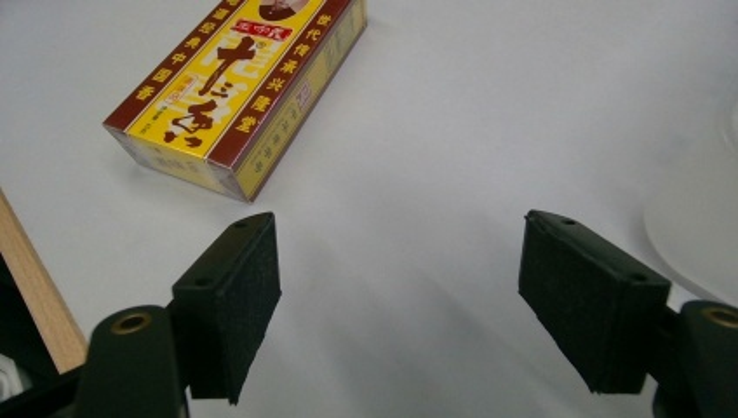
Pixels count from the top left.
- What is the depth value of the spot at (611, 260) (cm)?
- approximately 7.0 centimeters
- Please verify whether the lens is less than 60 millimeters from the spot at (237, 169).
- no
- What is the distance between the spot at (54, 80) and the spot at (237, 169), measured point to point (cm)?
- approximately 14.4 centimeters
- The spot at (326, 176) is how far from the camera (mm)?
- approximately 154 millimeters
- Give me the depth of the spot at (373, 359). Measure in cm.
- approximately 12.0 centimeters
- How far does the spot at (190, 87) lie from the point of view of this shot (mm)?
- approximately 148 millimeters
